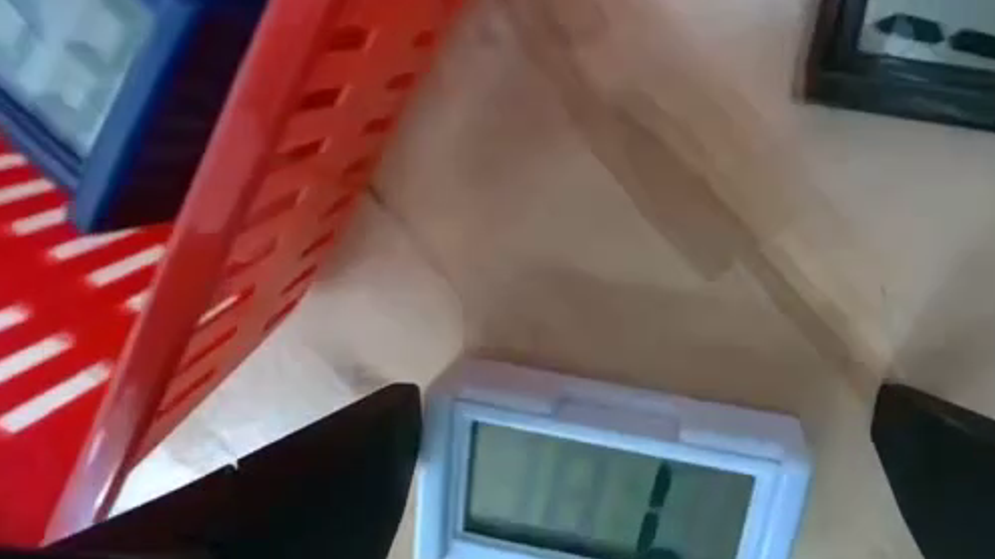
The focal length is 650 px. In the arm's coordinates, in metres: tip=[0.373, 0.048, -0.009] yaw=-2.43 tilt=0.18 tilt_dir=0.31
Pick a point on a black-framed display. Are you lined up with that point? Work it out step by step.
Black-framed display: pixel (969, 21)
Spot straight below the gripper: (656, 409)
Gap right in the picture ≈ 0.039 m
Gap up in the picture ≈ 0.059 m
Picture right, in the arm's axes = (cos(yaw), sin(yaw)) = (cos(-2.43), sin(-2.43)) = (-0.757, -0.653)
Picture up, in the arm's axes = (-sin(yaw), cos(yaw)) = (0.653, -0.757)
Move = gap right · picture right + gap up · picture up = 0.039 · (-0.757, -0.653) + 0.059 · (0.653, -0.757) = (0.009, -0.070) m
Target = tip + move = (0.373, 0.048) + (0.009, -0.070) = (0.382, -0.022) m
Length of the move = √(0.009² + (-0.070)²) = 0.071 m
Lined up (within 0.02 m)? 0.071 ≥ 0.02, so no
